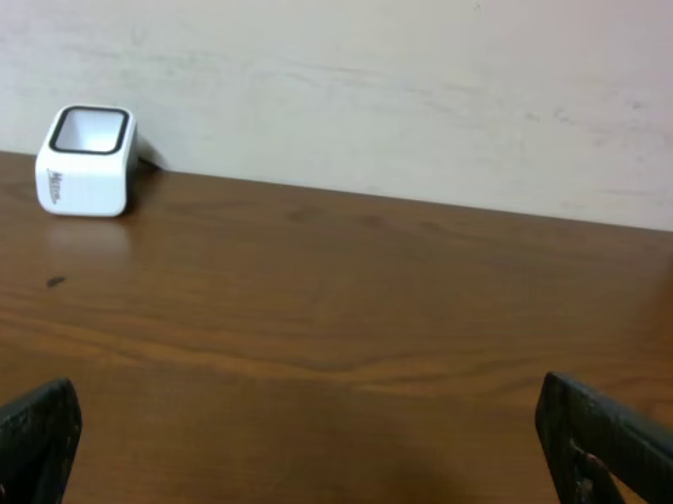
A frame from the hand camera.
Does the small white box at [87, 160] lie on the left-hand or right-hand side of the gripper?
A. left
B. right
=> A
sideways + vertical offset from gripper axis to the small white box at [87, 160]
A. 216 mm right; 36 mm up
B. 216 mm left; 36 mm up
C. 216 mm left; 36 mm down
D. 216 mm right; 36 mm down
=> C
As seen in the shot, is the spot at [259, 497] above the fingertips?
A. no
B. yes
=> A
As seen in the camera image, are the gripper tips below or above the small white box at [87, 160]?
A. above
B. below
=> B
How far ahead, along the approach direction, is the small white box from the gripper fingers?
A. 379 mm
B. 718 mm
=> A
